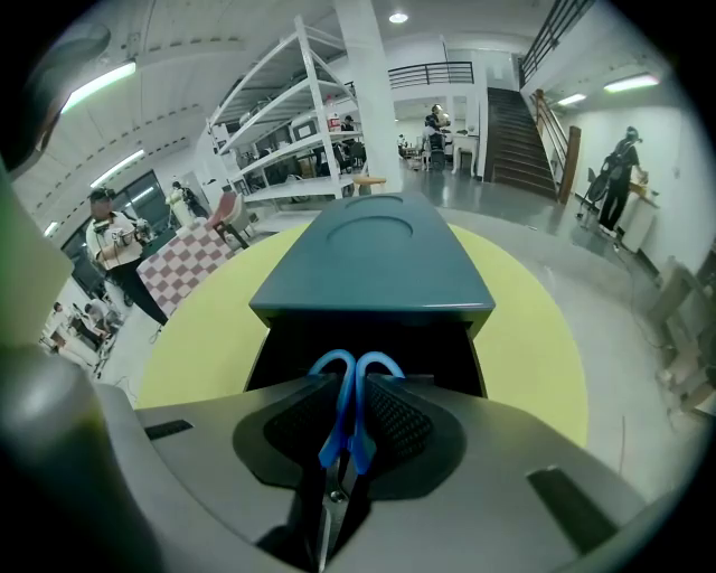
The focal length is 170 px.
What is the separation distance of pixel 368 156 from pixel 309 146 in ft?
1.801

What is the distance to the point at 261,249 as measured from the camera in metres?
0.339

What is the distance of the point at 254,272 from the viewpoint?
0.907ft

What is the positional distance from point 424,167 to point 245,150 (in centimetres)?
472.3

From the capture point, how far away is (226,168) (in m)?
3.347

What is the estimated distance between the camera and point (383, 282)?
0.097 metres

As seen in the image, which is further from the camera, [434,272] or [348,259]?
[348,259]

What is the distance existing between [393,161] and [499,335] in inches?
63.18

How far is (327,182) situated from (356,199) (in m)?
1.510

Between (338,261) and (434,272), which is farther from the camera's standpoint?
(338,261)

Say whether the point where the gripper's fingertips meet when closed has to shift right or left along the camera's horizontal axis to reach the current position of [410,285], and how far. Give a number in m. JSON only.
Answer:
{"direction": "right", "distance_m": 0.037}

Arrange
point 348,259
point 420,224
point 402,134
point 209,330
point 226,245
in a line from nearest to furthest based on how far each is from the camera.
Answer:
point 348,259 → point 420,224 → point 209,330 → point 226,245 → point 402,134

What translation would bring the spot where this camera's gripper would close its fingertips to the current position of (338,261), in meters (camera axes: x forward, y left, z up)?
(0.014, 0.005, 0.074)

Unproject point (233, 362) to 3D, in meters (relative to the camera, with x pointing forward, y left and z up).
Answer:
(0.157, 0.137, -0.081)

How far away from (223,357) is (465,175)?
3.622 metres

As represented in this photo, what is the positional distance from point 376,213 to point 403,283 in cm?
11.9

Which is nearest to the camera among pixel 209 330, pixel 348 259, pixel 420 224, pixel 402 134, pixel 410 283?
pixel 410 283

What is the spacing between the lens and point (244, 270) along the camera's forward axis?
11.42 inches

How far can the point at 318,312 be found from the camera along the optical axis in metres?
0.093

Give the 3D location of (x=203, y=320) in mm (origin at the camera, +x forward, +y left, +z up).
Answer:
(211, 240, -49)

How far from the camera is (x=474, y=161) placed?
2087 millimetres

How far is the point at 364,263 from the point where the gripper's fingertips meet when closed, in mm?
72

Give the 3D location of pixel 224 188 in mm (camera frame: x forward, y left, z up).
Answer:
(3525, 3587, 2781)

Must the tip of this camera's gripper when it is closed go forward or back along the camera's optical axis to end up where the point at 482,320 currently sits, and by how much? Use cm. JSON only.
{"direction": "back", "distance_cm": 3.0}

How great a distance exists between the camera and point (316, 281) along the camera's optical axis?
10.8cm

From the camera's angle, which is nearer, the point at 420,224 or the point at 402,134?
the point at 420,224

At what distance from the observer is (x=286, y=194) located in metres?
1.491
